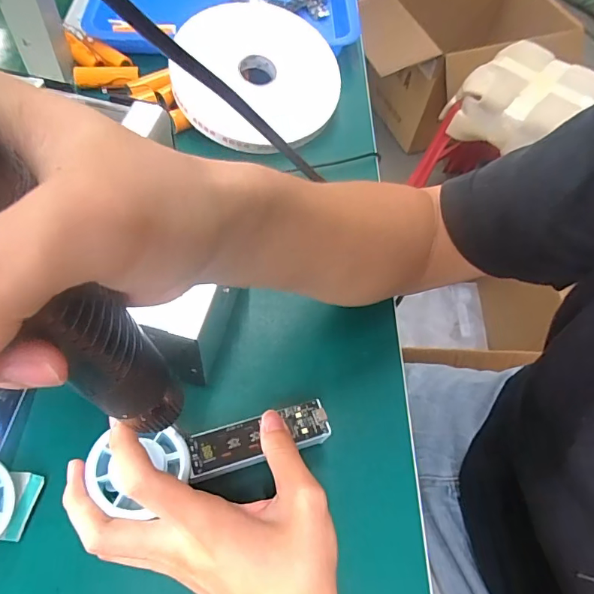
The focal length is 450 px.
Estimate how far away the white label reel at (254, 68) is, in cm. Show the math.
Endpoints: (169, 77), (340, 77)
True size ~ 18.3 cm
Size in pixels = 340 - 169 = 171 px
Distance = focal length * true size / size in pixels = 450 * 18.3 / 171 = 48.2 cm
